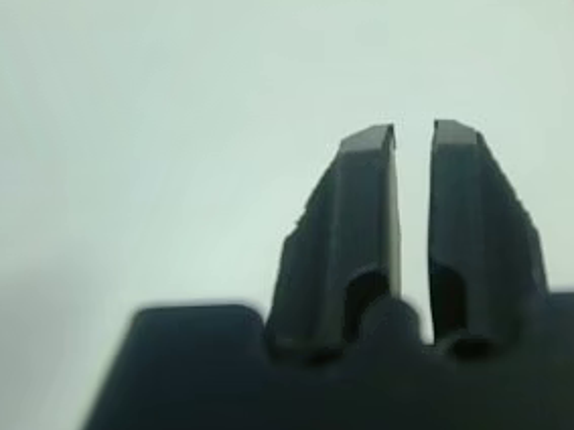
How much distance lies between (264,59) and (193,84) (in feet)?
0.12

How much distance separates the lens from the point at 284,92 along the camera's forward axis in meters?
0.25

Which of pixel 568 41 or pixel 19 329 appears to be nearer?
pixel 19 329

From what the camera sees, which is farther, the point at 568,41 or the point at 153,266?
the point at 568,41

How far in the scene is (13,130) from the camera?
200 millimetres

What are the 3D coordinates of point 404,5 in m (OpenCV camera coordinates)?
(0.061, -0.112, 0.308)

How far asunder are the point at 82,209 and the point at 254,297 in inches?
2.46

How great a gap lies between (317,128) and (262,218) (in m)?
0.05

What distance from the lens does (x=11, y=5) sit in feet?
0.69

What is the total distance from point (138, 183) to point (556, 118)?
261 mm

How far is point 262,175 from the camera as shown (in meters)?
0.24

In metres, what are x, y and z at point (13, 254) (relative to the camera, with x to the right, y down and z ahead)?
(-0.076, 0.010, 0.191)

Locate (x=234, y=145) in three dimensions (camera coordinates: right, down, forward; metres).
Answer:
(-0.020, -0.027, 0.235)

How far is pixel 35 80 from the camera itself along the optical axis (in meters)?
0.21

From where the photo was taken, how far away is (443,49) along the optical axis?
314mm

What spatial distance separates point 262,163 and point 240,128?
16 millimetres

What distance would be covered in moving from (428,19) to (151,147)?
17.6 centimetres

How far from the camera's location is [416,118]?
0.29m

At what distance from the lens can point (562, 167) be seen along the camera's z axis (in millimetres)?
339

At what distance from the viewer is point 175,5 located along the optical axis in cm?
24.0
